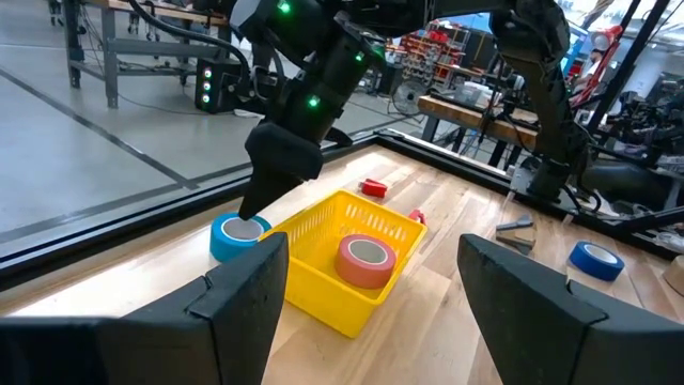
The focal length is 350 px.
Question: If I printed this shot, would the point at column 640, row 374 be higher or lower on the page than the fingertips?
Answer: In the shot, the point at column 640, row 374 appears lower than the fingertips.

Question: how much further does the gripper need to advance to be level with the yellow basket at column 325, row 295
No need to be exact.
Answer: About 13cm.

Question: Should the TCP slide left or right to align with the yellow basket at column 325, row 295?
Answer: I'm going with left.

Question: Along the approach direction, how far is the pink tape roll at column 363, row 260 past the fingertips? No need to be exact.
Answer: Looks like 22cm.

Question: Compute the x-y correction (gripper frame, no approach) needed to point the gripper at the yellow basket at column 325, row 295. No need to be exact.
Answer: Shift 3cm left and 11cm down.

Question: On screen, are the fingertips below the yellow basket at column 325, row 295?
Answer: No.

